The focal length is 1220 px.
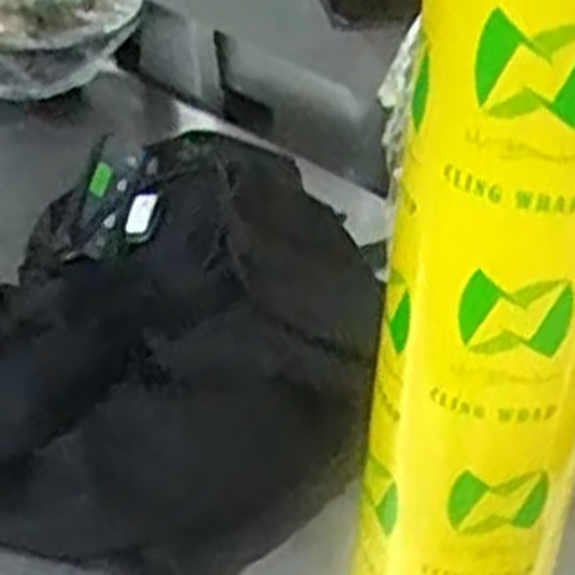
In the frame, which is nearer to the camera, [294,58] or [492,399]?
[492,399]

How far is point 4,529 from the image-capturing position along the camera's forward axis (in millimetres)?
711

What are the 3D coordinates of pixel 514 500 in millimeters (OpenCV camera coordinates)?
(104, 97, 559)

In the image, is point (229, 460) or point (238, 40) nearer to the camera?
point (229, 460)

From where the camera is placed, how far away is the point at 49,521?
0.711 m

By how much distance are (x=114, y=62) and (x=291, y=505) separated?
560 mm

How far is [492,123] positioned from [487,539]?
219mm

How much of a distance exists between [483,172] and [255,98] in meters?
0.733

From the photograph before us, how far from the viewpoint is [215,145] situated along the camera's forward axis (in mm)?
861

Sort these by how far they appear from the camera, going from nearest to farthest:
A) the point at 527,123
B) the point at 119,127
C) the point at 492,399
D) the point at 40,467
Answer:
the point at 527,123 < the point at 492,399 < the point at 40,467 < the point at 119,127

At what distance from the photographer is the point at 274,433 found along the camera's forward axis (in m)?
0.721

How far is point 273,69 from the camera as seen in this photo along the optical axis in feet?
3.750

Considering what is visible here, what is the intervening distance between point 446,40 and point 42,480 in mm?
393

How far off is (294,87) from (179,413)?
519 millimetres

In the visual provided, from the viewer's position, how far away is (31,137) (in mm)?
1172

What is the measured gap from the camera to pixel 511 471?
1.787ft

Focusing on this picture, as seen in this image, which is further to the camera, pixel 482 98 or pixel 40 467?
pixel 40 467

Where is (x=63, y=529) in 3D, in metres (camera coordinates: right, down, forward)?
(-0.130, 0.140, 0.708)

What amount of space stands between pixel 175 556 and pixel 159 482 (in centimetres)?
4.4

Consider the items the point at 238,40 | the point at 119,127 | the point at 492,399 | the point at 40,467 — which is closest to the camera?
the point at 492,399

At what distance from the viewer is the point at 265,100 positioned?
117.8cm

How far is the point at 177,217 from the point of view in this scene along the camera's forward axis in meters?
0.826

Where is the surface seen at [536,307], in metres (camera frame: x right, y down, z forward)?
(0.100, 0.008, 0.492)
